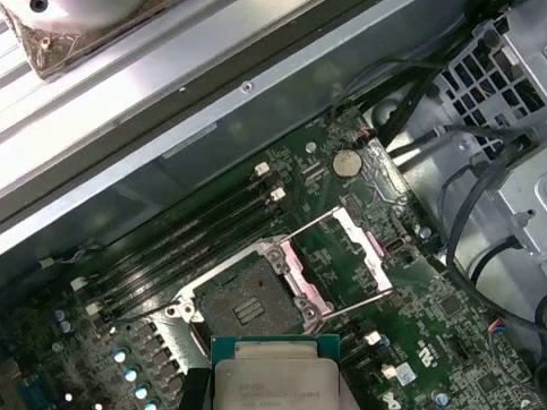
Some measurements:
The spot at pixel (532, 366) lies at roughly 33 cm from the camera.
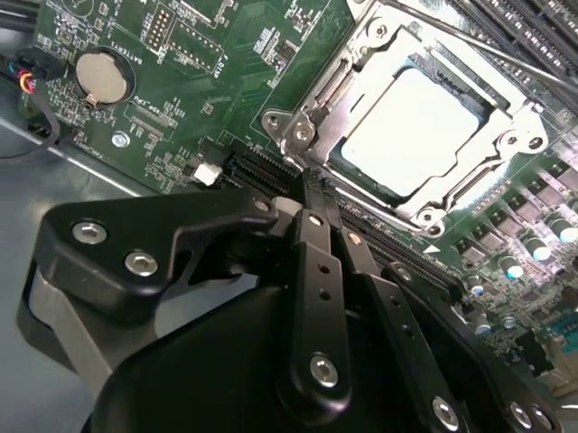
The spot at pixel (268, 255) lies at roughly 11 cm from the camera.
